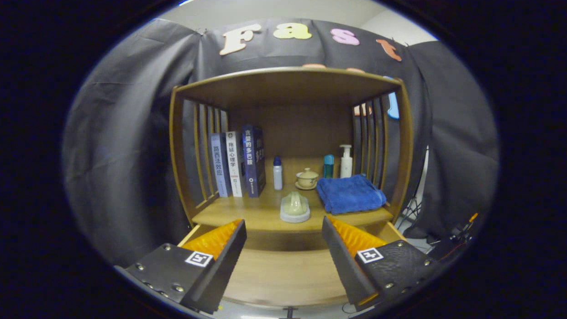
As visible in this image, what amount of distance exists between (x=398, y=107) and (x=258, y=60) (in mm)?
724

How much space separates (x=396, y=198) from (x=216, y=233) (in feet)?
1.298

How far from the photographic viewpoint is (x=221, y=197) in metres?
0.472

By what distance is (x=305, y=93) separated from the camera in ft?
1.382

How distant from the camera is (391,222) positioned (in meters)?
0.283

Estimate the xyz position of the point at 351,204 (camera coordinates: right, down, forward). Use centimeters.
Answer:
(17.1, 12.7, 33.0)

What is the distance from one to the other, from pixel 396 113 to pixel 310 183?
2.281 ft

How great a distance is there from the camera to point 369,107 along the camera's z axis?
43.6 cm

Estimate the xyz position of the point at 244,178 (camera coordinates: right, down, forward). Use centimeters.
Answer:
(-13.4, 7.5, 50.4)

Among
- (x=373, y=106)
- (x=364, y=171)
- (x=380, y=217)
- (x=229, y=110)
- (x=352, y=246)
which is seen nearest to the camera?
(x=352, y=246)

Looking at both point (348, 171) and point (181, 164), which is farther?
point (348, 171)

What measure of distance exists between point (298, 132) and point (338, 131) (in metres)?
0.174

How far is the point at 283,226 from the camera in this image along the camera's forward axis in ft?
1.018

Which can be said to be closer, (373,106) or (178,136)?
(178,136)

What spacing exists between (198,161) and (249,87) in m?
0.272

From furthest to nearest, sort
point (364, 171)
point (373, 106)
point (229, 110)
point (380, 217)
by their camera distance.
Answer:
point (229, 110) → point (364, 171) → point (373, 106) → point (380, 217)

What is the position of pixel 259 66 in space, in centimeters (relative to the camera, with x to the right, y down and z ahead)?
(-12.8, -56.6, 63.4)

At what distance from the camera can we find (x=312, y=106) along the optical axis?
0.588 metres

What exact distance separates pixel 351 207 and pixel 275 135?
429 millimetres

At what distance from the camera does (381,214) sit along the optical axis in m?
0.307

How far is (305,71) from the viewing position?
0.260 m

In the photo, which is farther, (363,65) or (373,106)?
(363,65)

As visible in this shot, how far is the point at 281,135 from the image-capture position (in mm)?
612
